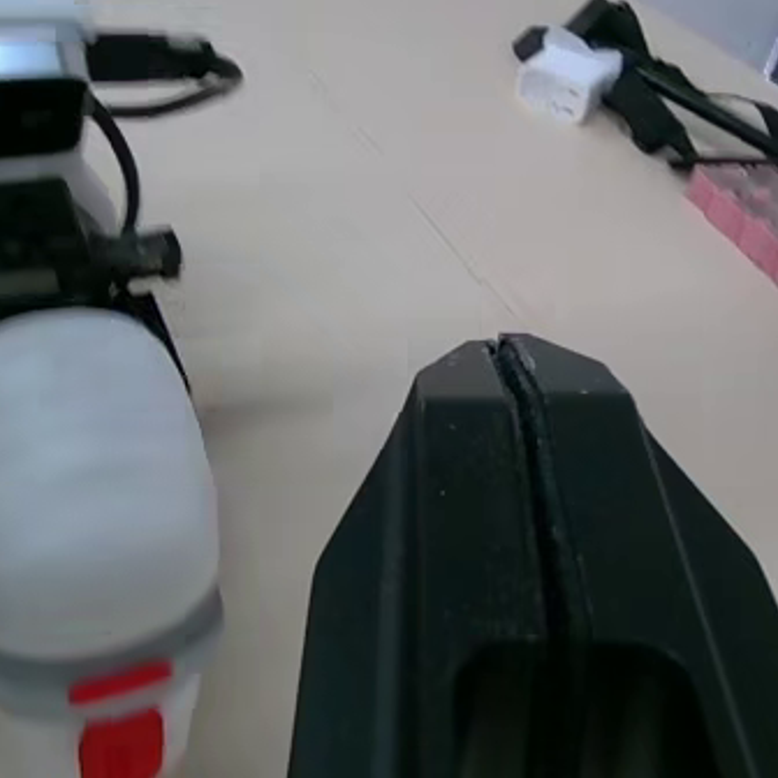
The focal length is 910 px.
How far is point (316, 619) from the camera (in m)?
0.065
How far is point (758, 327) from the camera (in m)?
0.436
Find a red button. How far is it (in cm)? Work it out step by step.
Location: (123, 758)
Opposite edges: (78, 768), (163, 746)
Size in the image = sqrt((163 - 78)**2 + (768 - 746)**2) = 88 px
Real size ~ 1.6 cm
Depth = focal length * real size / size in the image = 910 * 1.6 / 88 = 16.5 cm
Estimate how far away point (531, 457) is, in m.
0.070
